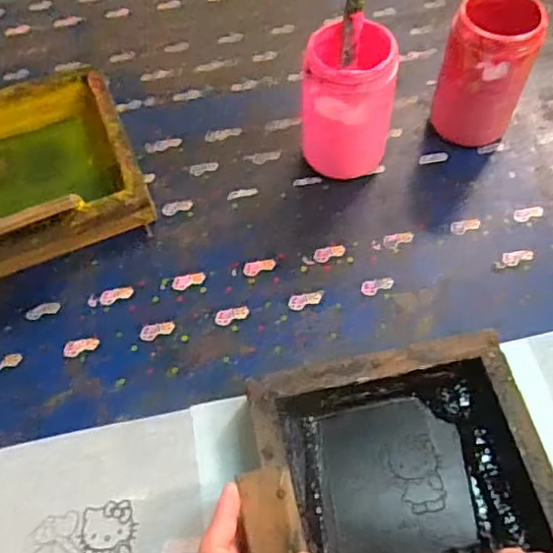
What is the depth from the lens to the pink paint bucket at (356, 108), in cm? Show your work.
Edges: (355, 19), (348, 179)
Real size across the line of sight ≈ 17.4 cm
Size in pixels = √((355 − 348)² + (179 − 19)²) = 160 px
Focal length ≈ 570 px
Depth = focal length × real size / size in pixels = 570 × 17.4 / 160 = 62.0 cm
